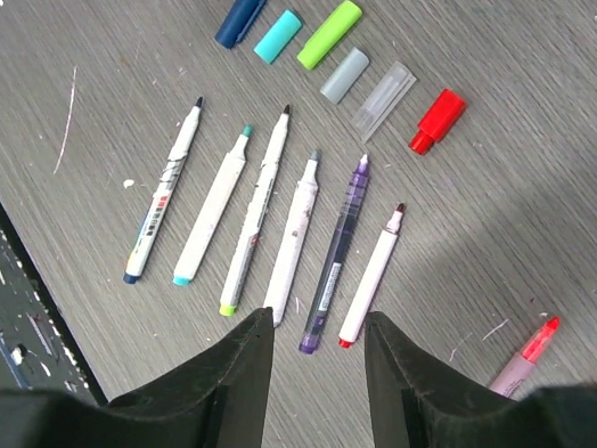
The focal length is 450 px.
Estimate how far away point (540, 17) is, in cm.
21.8
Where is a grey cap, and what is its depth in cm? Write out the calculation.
Pixel: (354, 64)
Opposite edges: (327, 98), (363, 53)
Apparent size = sqrt((363 - 327)**2 + (98 - 53)**2) = 58 px
Real size ~ 3.0 cm
Depth = focal length * real size / apparent size = 450 * 3.0 / 58 = 23.3 cm
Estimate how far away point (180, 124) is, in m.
0.295
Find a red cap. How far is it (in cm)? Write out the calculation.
Pixel: (450, 106)
Opposite edges: (415, 151), (457, 96)
Apparent size = sqrt((457 - 415)**2 + (151 - 96)**2) = 69 px
Real size ~ 3.4 cm
Depth = focal length * real size / apparent size = 450 * 3.4 / 69 = 22.2 cm
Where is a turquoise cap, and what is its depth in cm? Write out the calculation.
Pixel: (288, 24)
Opposite edges: (260, 58), (295, 16)
Apparent size = sqrt((295 - 260)**2 + (58 - 16)**2) = 55 px
Real size ~ 3.0 cm
Depth = focal length * real size / apparent size = 450 * 3.0 / 55 = 24.5 cm
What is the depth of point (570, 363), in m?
0.225
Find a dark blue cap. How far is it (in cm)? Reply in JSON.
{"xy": [243, 10], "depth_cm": 26.2}
